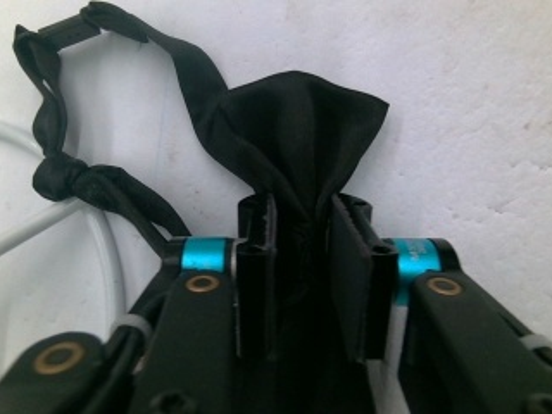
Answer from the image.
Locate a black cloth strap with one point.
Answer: (292, 130)
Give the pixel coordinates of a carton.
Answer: not in this picture
